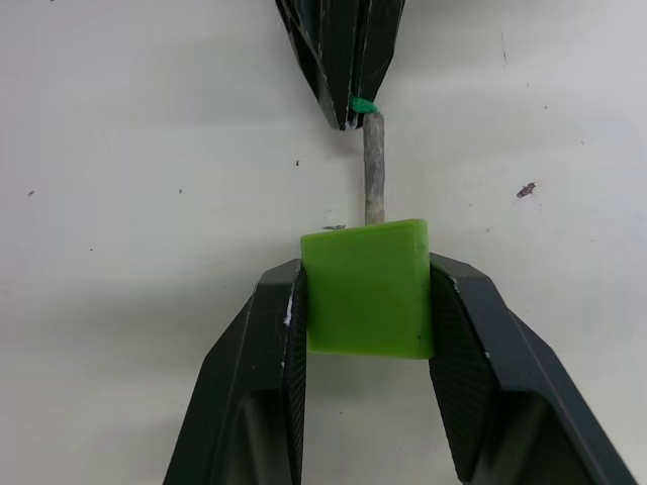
Question: The green block at (366, 287) is how far from the camera? I need it in inches. Roughly is fine.
Answer: 3 inches.

Question: Estimate the distance from the camera to the surface at (430, 291).
(A) 6 inches
(B) 1 inch
(C) 3 inches
(D) 2 inches
Answer: C

Question: which one closer to camera, the surface at (435, 377) or the surface at (483, 160)?
(A) the surface at (483, 160)
(B) the surface at (435, 377)
Answer: B

Question: Say the depth of the surface at (497, 92).
(A) 9 inches
(B) 16 inches
(C) 5 inches
Answer: C

Question: What's the depth of the surface at (547, 128) in this frame?
(A) 5 inches
(B) 10 inches
Answer: A

Question: Between the surface at (348, 244) and the surface at (426, 159), which is further from where the shot was taken?
(A) the surface at (426, 159)
(B) the surface at (348, 244)
Answer: A

Question: The green block at (366, 287) is how far from the surface at (435, 377)? I need it in inches. Roughly is fine.
Answer: 1 inch.

